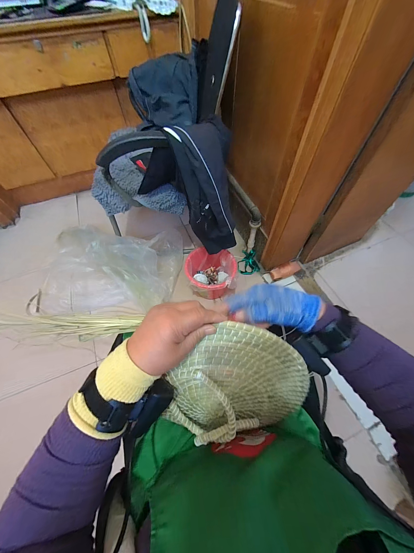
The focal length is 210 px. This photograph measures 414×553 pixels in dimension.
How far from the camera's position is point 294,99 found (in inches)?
22.33

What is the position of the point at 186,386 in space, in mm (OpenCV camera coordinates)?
(-31, 163, 304)

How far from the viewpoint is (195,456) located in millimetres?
328

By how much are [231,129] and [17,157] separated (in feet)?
3.96

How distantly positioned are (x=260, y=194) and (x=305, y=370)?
78.7 centimetres

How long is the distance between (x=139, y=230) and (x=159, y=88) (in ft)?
2.32

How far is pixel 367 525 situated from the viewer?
0.16m

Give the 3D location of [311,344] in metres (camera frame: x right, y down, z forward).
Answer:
(0.159, 0.104, 0.314)

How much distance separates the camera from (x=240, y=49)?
698 mm

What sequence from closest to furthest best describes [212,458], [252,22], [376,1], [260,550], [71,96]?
1. [260,550]
2. [212,458]
3. [376,1]
4. [252,22]
5. [71,96]

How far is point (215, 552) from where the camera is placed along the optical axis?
0.17m

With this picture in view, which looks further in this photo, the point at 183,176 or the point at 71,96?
the point at 71,96

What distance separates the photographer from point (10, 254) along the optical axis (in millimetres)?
1143

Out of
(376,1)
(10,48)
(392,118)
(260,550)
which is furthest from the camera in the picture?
(10,48)

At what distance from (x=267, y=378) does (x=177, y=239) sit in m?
0.88

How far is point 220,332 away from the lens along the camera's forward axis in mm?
283

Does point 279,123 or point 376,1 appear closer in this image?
point 376,1

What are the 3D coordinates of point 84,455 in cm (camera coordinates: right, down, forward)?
(-13.2, 19.3, 22.1)

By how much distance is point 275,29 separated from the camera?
553mm

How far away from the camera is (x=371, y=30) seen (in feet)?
1.23

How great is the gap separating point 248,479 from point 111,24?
1.47m

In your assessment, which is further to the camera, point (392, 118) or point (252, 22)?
point (252, 22)

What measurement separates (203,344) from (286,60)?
2.504 ft
